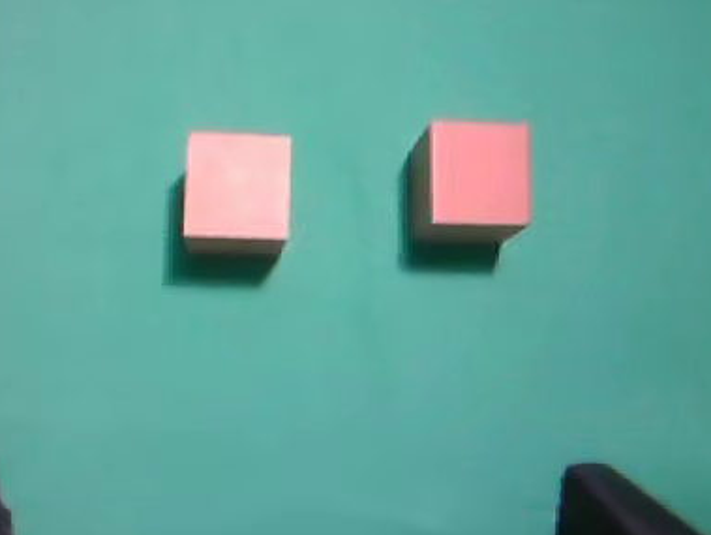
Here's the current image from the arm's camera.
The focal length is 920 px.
**What is the distance between the camera and the point at (182, 36)? Use a full sentence.**
The distance from the camera to the point at (182, 36) comes out to 0.302 m.

**How far apart, point to point, are the point at (531, 109) and the point at (486, 181)? Use a full sentence.**
A straight line from the point at (531, 109) to the point at (486, 181) would be 0.049 m long.

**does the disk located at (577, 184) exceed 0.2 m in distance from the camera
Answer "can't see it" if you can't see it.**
can't see it

**What's the depth to the table located at (301, 398)? Use a full sentence. Answer "can't see it" if you can't see it.**
In camera coordinates, the table located at (301, 398) has a depth of 0.288 m.

